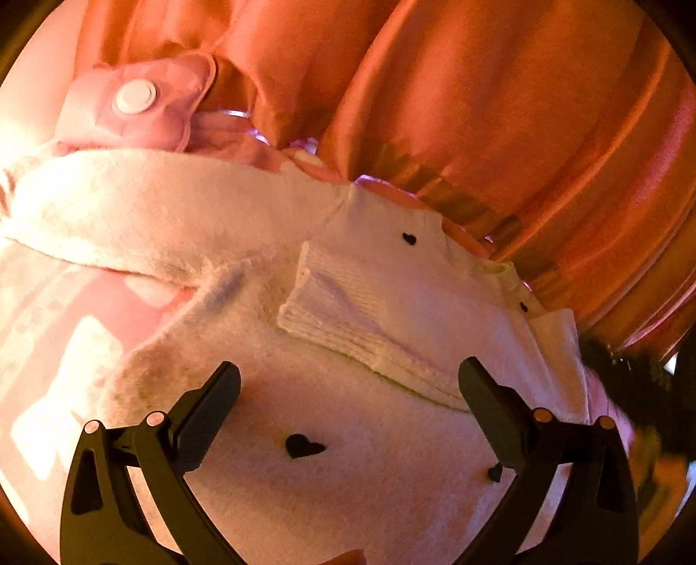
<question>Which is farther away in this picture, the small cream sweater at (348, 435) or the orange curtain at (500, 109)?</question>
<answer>the orange curtain</answer>
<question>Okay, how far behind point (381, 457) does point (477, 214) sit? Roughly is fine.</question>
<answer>20 centimeters</answer>
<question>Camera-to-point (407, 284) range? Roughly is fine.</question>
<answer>26 centimeters</answer>
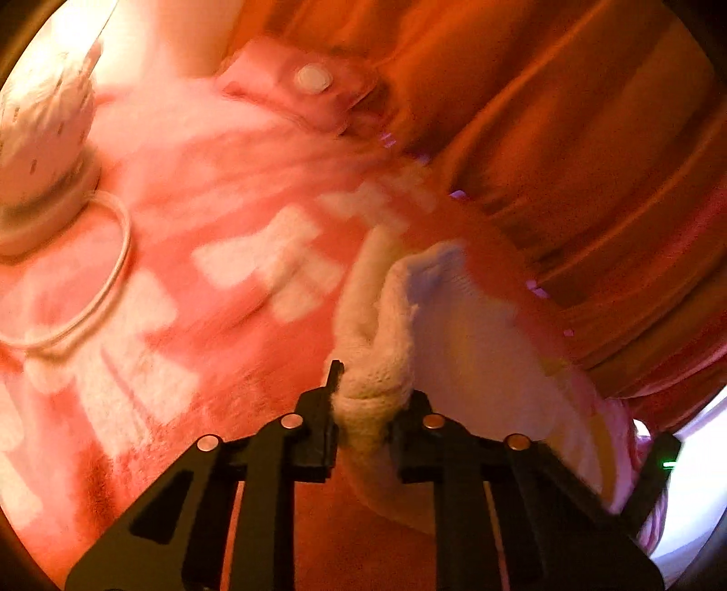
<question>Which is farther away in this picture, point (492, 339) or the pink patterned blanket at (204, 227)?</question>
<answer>point (492, 339)</answer>
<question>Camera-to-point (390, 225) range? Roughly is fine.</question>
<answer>31 centimeters</answer>
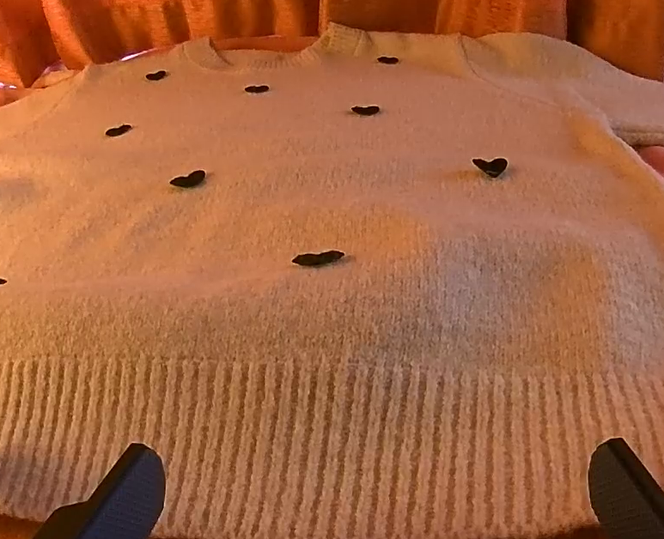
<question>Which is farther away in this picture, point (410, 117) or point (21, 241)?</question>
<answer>point (410, 117)</answer>
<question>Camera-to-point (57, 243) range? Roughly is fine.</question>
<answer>26 centimeters</answer>
